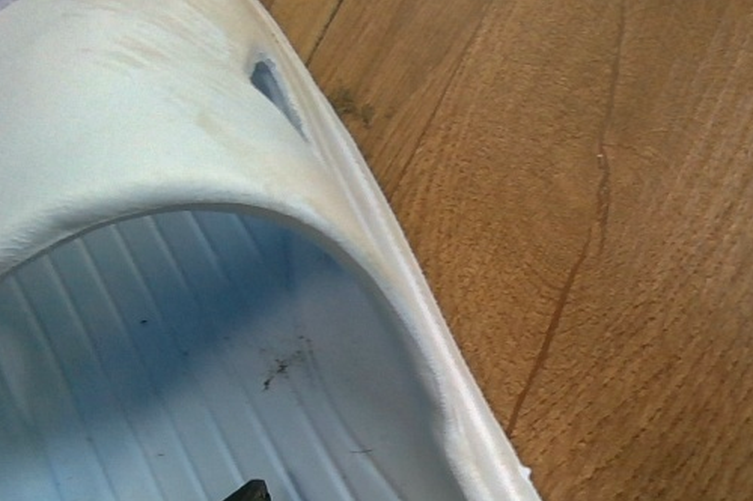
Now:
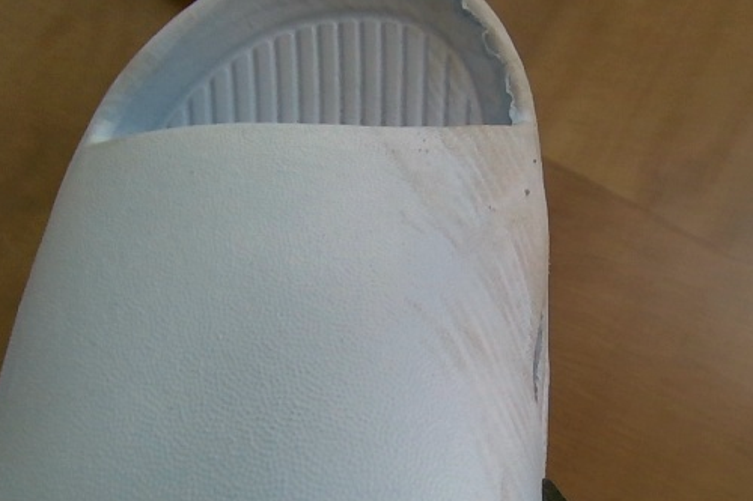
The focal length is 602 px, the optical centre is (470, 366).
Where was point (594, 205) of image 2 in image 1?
out of view
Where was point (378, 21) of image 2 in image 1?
out of view
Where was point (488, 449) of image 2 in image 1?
moved
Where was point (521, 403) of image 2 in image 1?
moved
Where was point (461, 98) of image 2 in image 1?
out of view
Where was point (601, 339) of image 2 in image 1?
out of view
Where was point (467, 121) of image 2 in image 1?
out of view
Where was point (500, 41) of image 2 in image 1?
out of view
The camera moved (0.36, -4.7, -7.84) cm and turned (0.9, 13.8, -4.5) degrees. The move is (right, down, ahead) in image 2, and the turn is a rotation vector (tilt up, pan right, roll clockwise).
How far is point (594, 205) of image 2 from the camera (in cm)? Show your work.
In image 1: out of view, so can't triangulate
Depth ≈ 23.0 cm
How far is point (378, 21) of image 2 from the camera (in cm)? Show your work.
In image 1: out of view, so can't triangulate
Depth ≈ 10.7 cm
